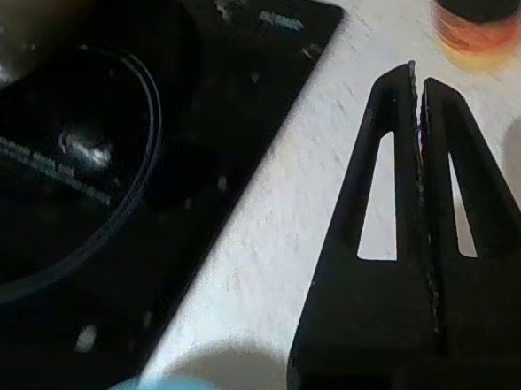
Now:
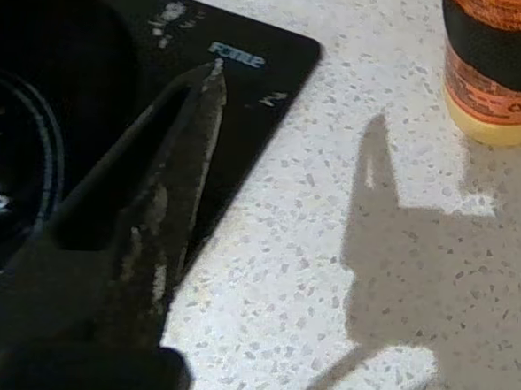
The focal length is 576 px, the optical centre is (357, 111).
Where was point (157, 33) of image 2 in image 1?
[219, 8]
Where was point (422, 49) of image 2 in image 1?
[420, 7]
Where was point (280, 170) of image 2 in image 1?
[317, 100]
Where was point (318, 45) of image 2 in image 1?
[341, 9]
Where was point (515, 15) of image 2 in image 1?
out of view
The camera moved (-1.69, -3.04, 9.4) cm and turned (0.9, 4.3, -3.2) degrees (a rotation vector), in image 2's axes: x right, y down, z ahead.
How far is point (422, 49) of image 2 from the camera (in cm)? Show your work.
Match in image 1: (420, 7)
Lens distortion: small
Without the rotation = (420, 7) rotated by (-0.9, -4.3, 3.2) degrees = (382, 19)
Shift in x = 382 - 422 = -40 px
Pixels from centre = 382 - 357 = 25 px
Depth = (focal length × move right - pixels from centre × move ahead) / shift = (576 × (-1.69) - 25 × 9.4) / (-40) = (-973.44 - 235) / (-40) = -1208.44 / (-40) = 30.2 cm
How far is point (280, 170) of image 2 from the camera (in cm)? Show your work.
Match in image 1: (317, 100)
Lens distortion: small
Without the rotation = (317, 100) rotated by (-0.9, -4.3, 3.2) degrees = (274, 106)
Shift in y = 106 - 170 = -64 px
Pixels from centre = 106 - 111 = -5 px
Depth = (focal length × move down - pixels from centre × move ahead) / shift = (576 × (-3.04) - (-5) × 9.4) / (-64) = (-1751.04 - (-47)) / (-64) = -1704.04 / (-64) = 26.6 cm
